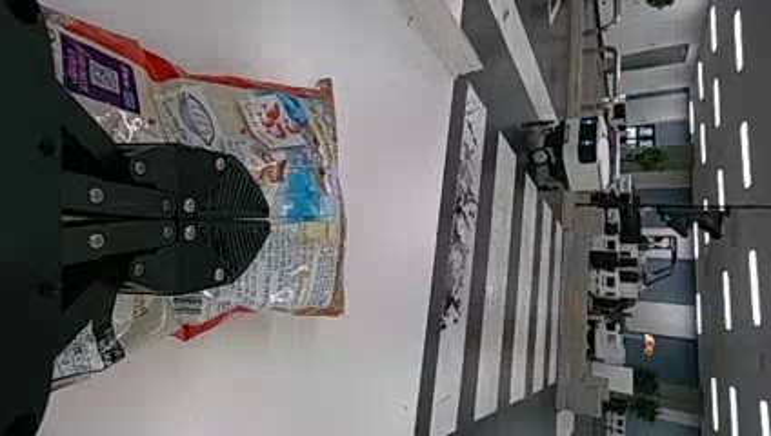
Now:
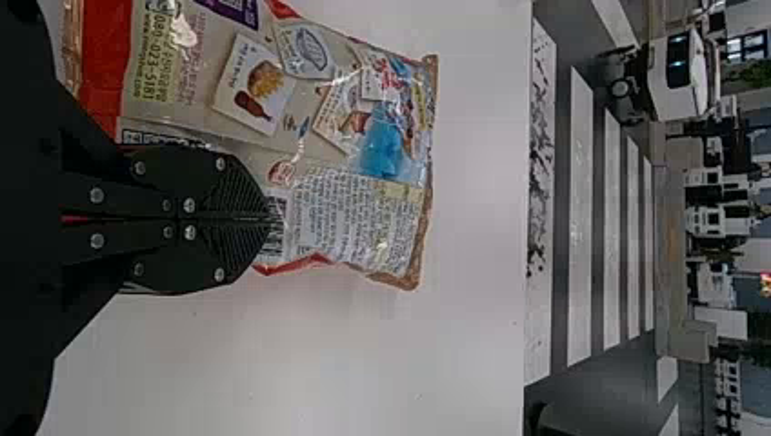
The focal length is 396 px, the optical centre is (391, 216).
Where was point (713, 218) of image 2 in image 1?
[610, 281]
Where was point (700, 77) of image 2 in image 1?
[605, 156]
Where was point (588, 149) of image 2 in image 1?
[508, 209]
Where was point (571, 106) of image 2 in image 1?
[496, 167]
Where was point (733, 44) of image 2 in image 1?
[631, 132]
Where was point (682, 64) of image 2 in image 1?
[591, 143]
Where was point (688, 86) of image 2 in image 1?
[594, 162]
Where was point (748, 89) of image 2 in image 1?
[640, 171]
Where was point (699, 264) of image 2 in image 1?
[597, 322]
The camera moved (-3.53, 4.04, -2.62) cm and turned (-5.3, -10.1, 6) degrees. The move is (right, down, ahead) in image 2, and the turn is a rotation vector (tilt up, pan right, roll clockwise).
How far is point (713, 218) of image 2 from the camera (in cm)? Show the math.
Match in image 1: (610, 281)
Lens distortion: small
Corrected for the turn = (610, 281) rotated by (5.3, 10.1, -6) degrees = (714, 220)
Shift in y = 220 − 218 = 2 px, too small to triangulate
Depth by eye ≈ 714.7 cm
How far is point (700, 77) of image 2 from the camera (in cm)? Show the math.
Match in image 1: (605, 156)
Lens distortion: small
Corrected for the turn = (605, 156) rotated by (5.3, 10.1, -6) degrees = (701, 78)
Shift in x = 701 − 700 = 1 px, too small to triangulate
Depth by eye ≈ 357.7 cm
